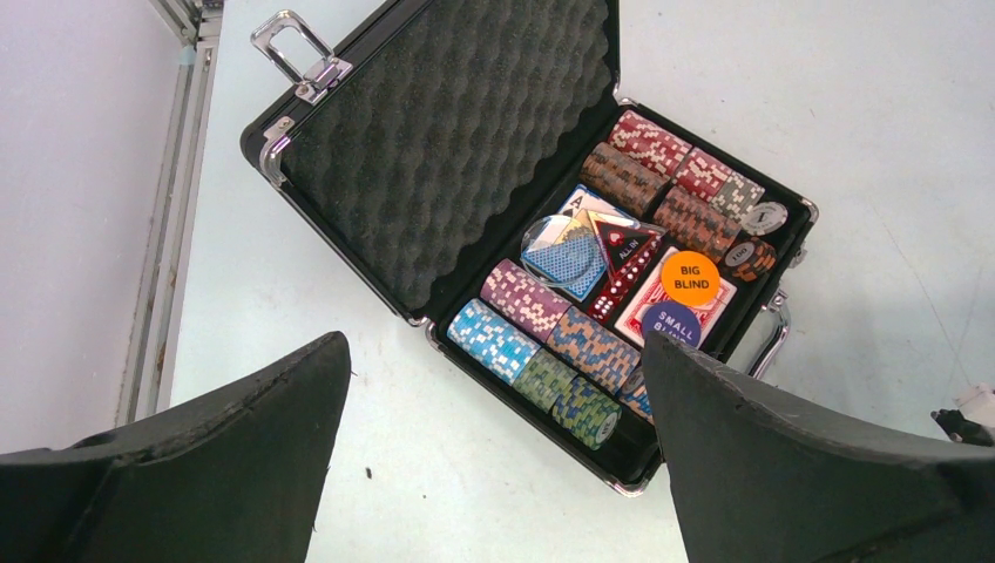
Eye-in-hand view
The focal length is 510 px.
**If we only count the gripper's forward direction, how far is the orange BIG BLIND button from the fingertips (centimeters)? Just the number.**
19.2

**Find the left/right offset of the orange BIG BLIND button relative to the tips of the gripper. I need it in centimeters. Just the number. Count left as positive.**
-16.1

